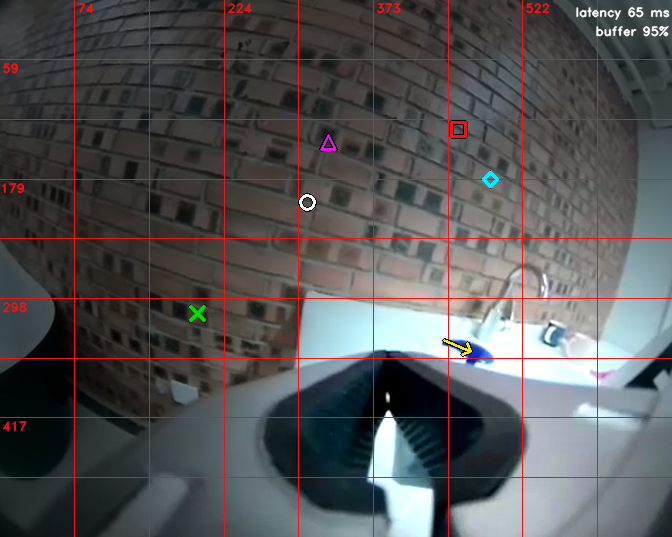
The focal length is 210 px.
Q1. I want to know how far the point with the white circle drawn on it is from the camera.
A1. 44.7 centimeters.

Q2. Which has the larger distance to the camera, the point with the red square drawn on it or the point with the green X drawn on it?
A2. The point with the green X drawn on it.

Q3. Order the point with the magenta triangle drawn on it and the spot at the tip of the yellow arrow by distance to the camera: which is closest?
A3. The spot at the tip of the yellow arrow.

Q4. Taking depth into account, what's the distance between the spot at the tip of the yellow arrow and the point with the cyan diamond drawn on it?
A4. 52.6 centimeters.

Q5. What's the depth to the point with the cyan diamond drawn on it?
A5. 44.8 centimeters.

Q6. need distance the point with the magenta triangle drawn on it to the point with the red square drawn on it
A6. 33.1 centimeters.

